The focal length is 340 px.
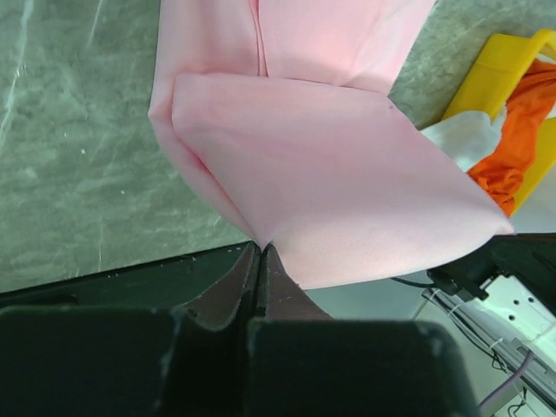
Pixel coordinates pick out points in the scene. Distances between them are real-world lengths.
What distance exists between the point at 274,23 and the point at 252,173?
5.08 inches

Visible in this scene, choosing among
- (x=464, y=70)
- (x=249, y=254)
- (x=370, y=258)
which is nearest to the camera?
(x=249, y=254)

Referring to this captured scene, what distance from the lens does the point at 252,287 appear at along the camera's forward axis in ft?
0.313

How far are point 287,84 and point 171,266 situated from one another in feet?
0.672

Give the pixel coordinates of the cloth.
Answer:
[330, 165]

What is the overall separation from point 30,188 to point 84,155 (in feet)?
0.135

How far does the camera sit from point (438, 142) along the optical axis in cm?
41.9

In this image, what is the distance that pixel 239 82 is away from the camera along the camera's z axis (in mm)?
246

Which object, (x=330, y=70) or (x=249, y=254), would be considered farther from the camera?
(x=330, y=70)

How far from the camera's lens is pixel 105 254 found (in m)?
0.291

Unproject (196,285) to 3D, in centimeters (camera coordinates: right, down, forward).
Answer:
(-8.8, 8.2, 37.2)

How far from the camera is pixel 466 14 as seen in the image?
35.8cm

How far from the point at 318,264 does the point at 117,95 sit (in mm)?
171

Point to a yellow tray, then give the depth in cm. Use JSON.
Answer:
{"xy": [494, 69], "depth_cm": 38.8}

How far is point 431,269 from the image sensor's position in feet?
1.741

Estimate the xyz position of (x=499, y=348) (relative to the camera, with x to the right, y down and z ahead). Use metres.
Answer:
(0.481, 0.299, 0.728)

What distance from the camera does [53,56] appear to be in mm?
193

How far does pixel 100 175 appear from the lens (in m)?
0.249

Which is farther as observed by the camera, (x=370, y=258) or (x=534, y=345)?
(x=534, y=345)
